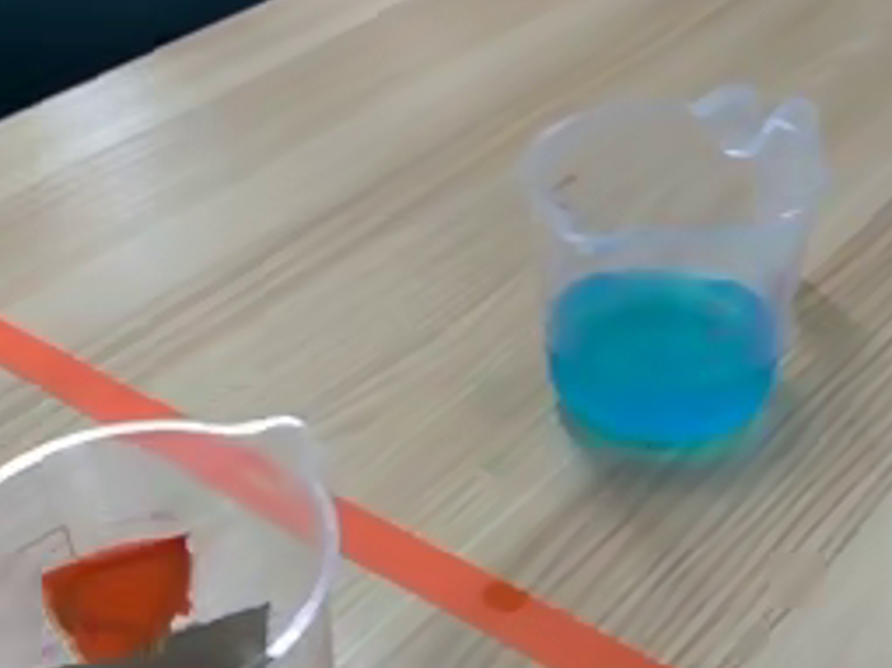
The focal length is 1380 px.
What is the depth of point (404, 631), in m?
0.388
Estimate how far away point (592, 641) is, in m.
0.380
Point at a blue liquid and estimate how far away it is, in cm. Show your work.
Pixel: (662, 358)
Edge pixels: (550, 358), (778, 358)
Apparent size = 778 - 550 = 228 px
Real size ≈ 7.2 cm
Distance from the camera = focal length × real size / apparent size = 1380 × 7.2 / 228 = 43.6 cm
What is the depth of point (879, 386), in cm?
46.1
